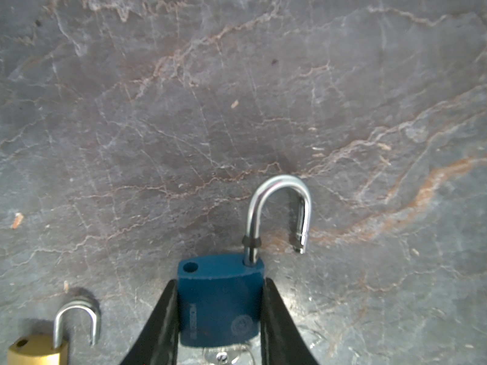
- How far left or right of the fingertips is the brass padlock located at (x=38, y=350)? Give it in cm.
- It comes to 8.6 cm left.
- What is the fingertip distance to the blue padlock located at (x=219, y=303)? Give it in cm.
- Roughly 1.7 cm.
